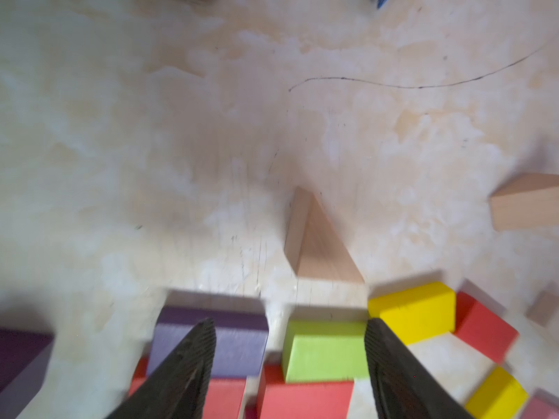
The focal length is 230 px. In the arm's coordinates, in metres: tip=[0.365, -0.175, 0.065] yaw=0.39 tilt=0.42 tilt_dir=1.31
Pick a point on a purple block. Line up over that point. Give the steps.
Purple block: at (241, 329)
Where the gripper would land: (264, 276)
Offset right in the picture ≈ -0.016 m
Offset up in the picture ≈ -0.020 m
Picture right, in the arm's axes = (cos(yaw), sin(yaw)) = (cos(0.39), sin(0.39)) = (0.925, 0.380)
Picture up, in the arm's axes = (-sin(yaw), cos(yaw)) = (-0.380, 0.925)
Move = offset right · picture right + offset up · picture up = -0.016 · (0.925, 0.380) + (-0.020) · (-0.380, 0.925) = (-0.007, -0.025) m
Goal = tip + move = (0.365, -0.175) + (-0.007, -0.025) = (0.358, -0.200) m
Length of the move = √((-0.007)² + (-0.025)²) = 0.026 m
Lined up before moving (within 0.02 m)? 0.026 ≥ 0.02, so no
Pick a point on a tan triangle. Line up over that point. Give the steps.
Tan triangle: at (316, 252)
Where the gripper would land: (264, 276)
Offset right in the picture ≈ 0.022 m
Offset up in the picture ≈ 0.024 m
Picture right, in the arm's axes = (cos(yaw), sin(yaw)) = (cos(0.39), sin(0.39)) = (0.925, 0.380)
Picture up, in the arm's axes = (-sin(yaw), cos(yaw)) = (-0.380, 0.925)
Move = offset right · picture right + offset up · picture up = 0.022 · (0.925, 0.380) + 0.024 · (-0.380, 0.925) = (0.011, 0.031) m
Goal = tip + move = (0.365, -0.175) + (0.011, 0.031) = (0.376, -0.144) m
Length of the move = √(0.011² + 0.031²) = 0.033 m
Lined up before moving (within 0.02 m)? 0.033 ≥ 0.02, so no
